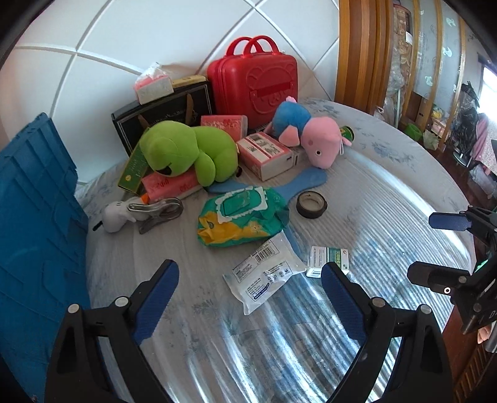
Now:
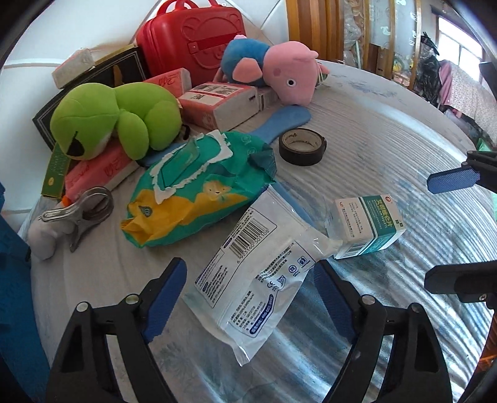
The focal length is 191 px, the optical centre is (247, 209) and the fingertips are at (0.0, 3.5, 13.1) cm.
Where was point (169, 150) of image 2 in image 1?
[227, 186]
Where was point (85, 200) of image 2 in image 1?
[165, 205]
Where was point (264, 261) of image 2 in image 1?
[269, 266]
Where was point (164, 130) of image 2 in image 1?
[226, 170]
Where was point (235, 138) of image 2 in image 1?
[271, 195]
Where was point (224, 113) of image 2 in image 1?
[268, 168]
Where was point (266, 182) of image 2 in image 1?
[281, 228]
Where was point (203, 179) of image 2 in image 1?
[249, 218]
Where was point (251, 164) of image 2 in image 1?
[275, 216]
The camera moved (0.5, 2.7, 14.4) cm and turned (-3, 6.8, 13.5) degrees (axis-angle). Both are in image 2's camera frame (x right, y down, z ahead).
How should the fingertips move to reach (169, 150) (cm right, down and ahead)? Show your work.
Same point in image 1: (227, 186)
Lens distortion: too large to triangulate
Depth ≈ 24.4 cm
Right of the camera ≈ -11.1 cm
Down from the camera ≈ -8.4 cm
Offset = (right, down, depth) - fingertips = (-11.1, -8.4, 24.4) - (0.0, 3.5, 13.1) = (-11.1, -11.9, 11.3) cm
Would the fingertips close on that exact spot? no
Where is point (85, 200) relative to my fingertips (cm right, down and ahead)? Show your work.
Same point in image 1: (165, 205)
Lens distortion: too large to triangulate
Depth ≈ 17.3 cm
Right of the camera ≈ -20.2 cm
Down from the camera ≈ -1.2 cm
Offset = (right, down, depth) - fingertips = (-20.2, -1.2, 17.3) - (0.0, 3.5, 13.1) = (-20.2, -4.7, 4.2) cm
Would the fingertips close on that exact spot? no
